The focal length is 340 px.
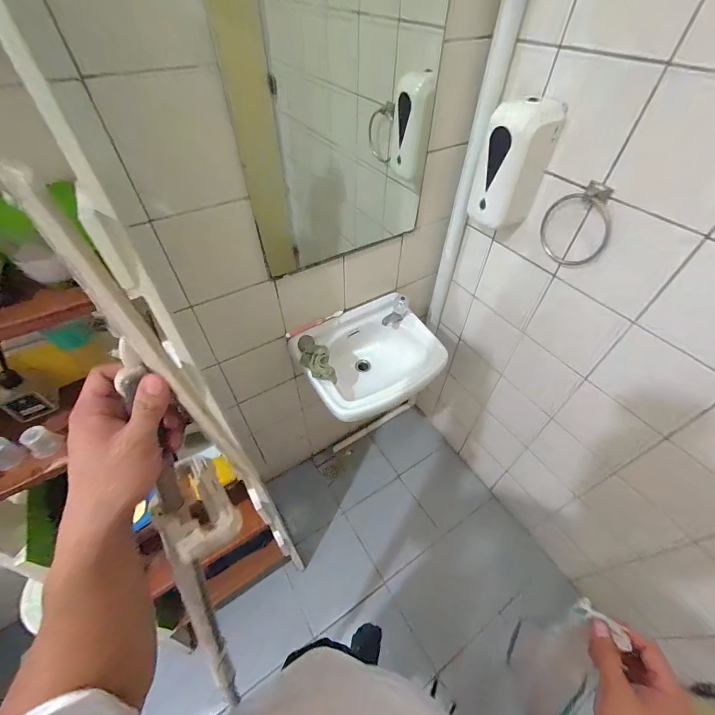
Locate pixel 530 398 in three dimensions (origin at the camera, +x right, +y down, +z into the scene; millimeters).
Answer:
(552, 131, 1071)

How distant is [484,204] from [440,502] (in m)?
1.160

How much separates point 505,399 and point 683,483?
18.95 inches

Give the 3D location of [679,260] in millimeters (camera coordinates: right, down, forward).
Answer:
(590, -178, 614)

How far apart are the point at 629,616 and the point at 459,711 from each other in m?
0.597

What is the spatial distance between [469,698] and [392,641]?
0.271 metres

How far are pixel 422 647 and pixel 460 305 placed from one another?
1.183 metres

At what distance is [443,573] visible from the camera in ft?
4.120

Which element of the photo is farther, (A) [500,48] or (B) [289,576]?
(B) [289,576]

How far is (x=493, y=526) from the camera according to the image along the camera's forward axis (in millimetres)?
1410

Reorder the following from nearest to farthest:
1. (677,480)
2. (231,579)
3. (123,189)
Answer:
1. (123,189)
2. (677,480)
3. (231,579)

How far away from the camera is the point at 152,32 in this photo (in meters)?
0.625

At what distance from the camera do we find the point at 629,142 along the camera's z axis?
1.999 feet

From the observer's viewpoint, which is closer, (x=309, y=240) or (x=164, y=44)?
(x=164, y=44)

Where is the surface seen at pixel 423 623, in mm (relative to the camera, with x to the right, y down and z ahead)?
(233, 942, 1188)

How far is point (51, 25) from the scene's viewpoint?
40.0cm

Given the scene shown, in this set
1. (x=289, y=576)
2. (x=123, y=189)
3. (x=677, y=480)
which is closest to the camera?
(x=123, y=189)

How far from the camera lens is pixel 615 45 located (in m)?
0.579

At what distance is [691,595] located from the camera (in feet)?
2.866

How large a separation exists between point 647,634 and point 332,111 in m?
2.009

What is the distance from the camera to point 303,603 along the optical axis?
1213 mm

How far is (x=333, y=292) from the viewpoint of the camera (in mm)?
970

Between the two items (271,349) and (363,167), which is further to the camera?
(363,167)
